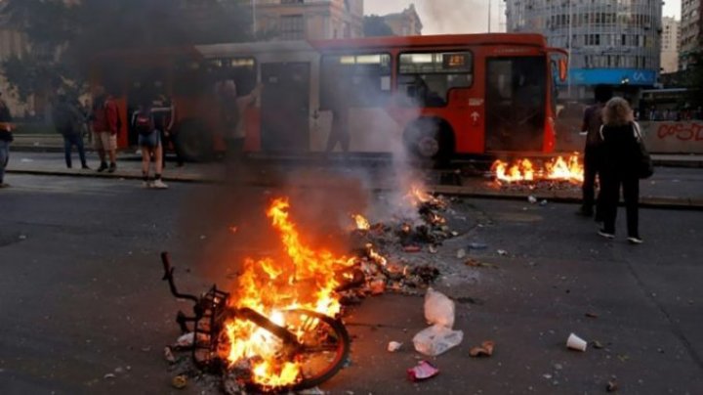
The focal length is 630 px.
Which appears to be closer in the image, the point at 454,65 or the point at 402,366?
the point at 402,366

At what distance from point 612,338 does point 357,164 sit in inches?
307

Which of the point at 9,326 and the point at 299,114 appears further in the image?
the point at 299,114

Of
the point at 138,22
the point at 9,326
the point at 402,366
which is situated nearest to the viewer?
the point at 402,366

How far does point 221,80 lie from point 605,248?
4.48 m

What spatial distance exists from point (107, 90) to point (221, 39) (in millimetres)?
1570

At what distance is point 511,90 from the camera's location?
12.9 m

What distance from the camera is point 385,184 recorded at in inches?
398

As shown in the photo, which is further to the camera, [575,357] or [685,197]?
[685,197]

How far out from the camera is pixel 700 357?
11.6 ft

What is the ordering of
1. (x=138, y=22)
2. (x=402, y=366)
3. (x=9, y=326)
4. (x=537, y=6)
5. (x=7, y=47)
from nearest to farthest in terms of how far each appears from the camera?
1. (x=402, y=366)
2. (x=9, y=326)
3. (x=138, y=22)
4. (x=537, y=6)
5. (x=7, y=47)

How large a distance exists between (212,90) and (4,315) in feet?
11.0

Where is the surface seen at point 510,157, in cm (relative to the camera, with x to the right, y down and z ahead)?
(326, -81, 1295)

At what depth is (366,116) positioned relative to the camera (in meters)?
12.3

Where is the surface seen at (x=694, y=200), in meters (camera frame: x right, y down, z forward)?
(4.74, 0.05, 8.70)

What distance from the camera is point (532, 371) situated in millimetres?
3377

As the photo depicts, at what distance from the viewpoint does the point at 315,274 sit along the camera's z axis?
456 centimetres

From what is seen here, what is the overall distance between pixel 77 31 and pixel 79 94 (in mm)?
6208

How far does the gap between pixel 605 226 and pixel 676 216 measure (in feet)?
6.15

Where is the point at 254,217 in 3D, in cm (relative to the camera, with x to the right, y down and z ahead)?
(-107, 22, 695)

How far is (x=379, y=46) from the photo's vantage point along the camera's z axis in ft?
42.2

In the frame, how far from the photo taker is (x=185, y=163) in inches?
497

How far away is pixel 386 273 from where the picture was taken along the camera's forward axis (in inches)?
201
